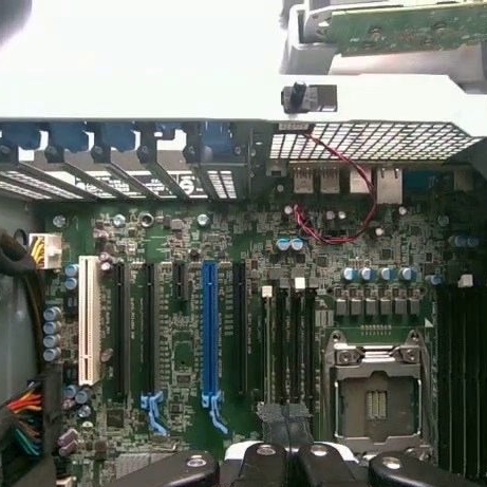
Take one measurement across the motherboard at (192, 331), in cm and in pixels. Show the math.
Real span ≈ 27.6 cm
Endpoints: (44, 344), (437, 310)
Apparent span = √((437 - 44)² + (344 - 310)²) = 394 px
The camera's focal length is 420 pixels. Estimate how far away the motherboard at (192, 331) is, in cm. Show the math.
Distance = focal length · real span / apparent span = 420 · 27.6 / 394 = 29.4 cm
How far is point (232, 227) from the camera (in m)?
0.297
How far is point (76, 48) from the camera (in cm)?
30.0
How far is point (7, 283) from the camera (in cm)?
25.4
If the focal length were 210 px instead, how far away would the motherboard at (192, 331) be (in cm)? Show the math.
Distance = focal length · real span / apparent span = 210 · 27.6 / 394 = 14.7 cm
